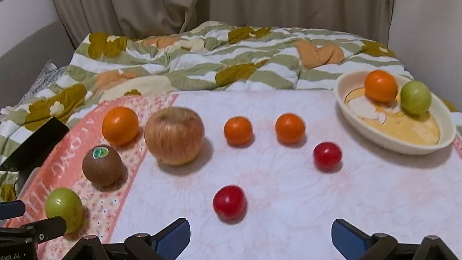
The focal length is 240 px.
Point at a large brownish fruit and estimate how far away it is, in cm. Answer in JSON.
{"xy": [173, 131], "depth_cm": 23.6}
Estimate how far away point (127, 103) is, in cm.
38.9
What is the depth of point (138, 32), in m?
1.174
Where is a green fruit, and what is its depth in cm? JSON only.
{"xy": [415, 95], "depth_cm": 29.5}
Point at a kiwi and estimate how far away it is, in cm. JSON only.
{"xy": [102, 165], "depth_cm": 24.0}
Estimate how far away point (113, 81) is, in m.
0.800
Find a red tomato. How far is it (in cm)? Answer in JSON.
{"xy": [328, 154], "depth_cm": 25.1}
